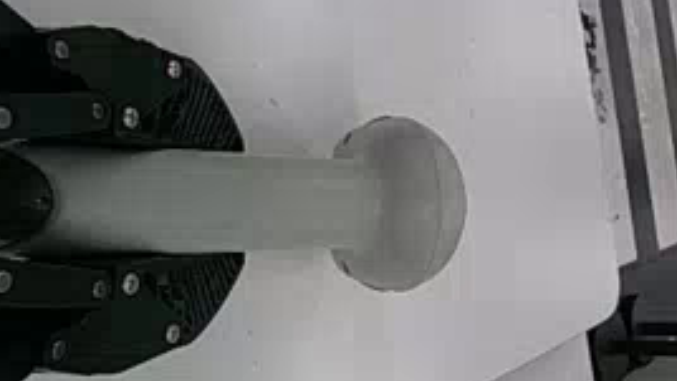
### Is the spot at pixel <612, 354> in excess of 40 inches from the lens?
yes

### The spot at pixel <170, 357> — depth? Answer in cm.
It's roughly 22.2 centimetres from the lens.

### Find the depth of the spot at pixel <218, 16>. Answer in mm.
Its depth is about 254 millimetres.

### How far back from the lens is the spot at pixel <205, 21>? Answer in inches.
Around 9.8 inches.

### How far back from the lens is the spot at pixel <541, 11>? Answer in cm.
About 46.4 centimetres.

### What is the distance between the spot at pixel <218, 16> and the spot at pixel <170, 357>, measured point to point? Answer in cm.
About 14.6 centimetres apart.

